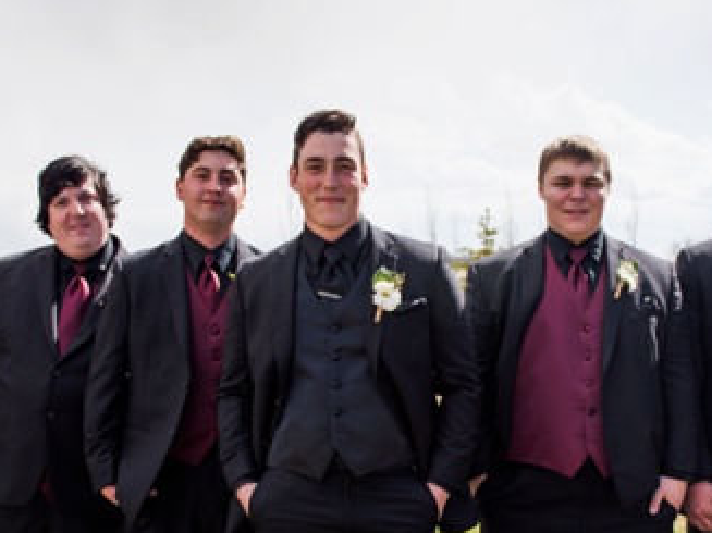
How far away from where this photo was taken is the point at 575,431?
13.7 ft

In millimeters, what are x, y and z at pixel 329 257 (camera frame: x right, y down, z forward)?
(-102, -29, 3994)

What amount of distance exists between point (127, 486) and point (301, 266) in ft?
4.43

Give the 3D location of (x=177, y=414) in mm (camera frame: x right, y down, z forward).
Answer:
(-795, 667, 4361)

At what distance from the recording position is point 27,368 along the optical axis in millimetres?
4879

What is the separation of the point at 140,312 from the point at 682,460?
254cm

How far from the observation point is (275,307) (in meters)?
3.93

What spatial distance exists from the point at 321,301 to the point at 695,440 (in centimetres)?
180

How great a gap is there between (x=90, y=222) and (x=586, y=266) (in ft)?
8.17

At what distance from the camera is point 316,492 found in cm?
378

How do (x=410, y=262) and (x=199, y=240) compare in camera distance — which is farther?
(x=199, y=240)

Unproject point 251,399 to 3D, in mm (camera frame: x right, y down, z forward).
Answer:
(-435, 560, 4073)

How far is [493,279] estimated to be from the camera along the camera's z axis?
175 inches

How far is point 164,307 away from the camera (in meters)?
4.51

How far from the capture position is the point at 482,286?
4.46 m

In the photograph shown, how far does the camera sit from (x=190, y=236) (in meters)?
4.67

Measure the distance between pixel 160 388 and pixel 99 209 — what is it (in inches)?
45.9

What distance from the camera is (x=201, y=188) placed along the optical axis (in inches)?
181

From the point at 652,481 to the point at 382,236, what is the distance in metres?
1.58
